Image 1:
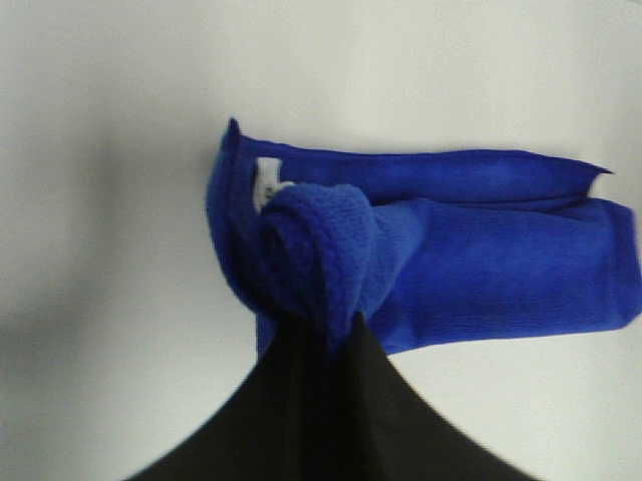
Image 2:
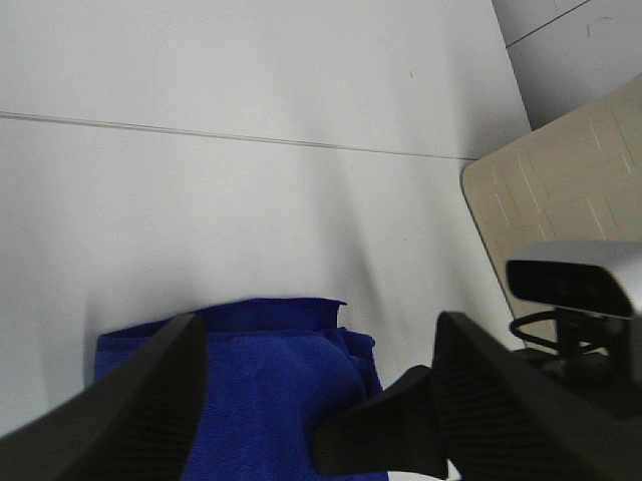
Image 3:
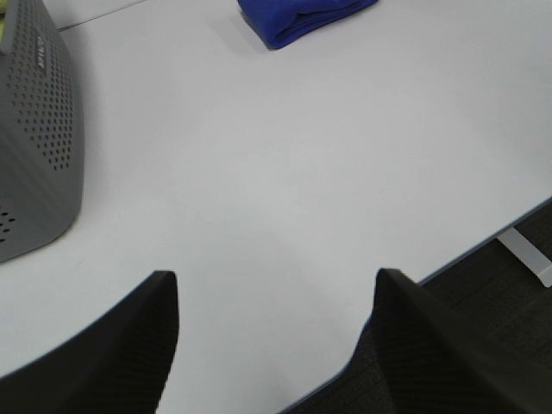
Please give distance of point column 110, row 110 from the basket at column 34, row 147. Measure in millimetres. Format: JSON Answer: {"answer_mm": 170}
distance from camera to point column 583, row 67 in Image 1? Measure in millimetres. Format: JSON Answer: {"answer_mm": 349}
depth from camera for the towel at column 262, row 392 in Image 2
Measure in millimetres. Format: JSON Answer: {"answer_mm": 255}
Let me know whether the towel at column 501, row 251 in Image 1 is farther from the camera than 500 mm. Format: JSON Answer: {"answer": false}
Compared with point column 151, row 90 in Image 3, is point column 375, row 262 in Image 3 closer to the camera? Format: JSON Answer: {"answer": true}
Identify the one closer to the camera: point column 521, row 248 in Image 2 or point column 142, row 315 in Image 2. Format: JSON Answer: {"answer": "point column 142, row 315 in Image 2"}
